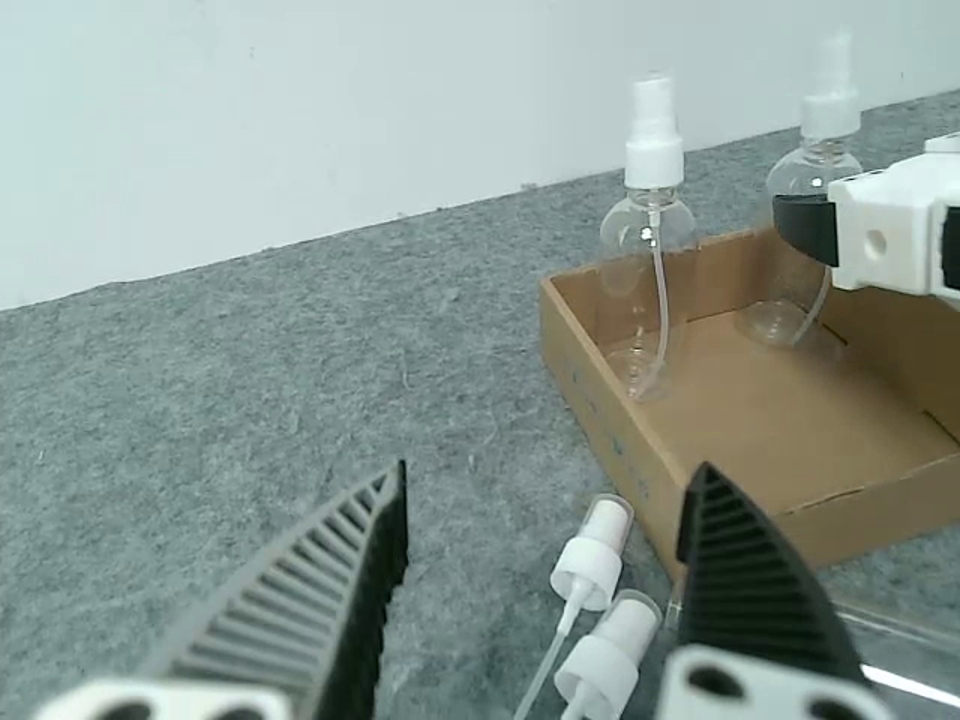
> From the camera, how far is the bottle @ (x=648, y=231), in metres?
0.270 m.
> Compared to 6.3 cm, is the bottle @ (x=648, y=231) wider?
No
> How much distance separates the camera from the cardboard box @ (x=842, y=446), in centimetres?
About 27.7 cm from the camera.
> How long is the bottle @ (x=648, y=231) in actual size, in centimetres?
Estimated 13.4 cm.
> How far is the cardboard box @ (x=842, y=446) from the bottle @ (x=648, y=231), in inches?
Just about 4.7 in.
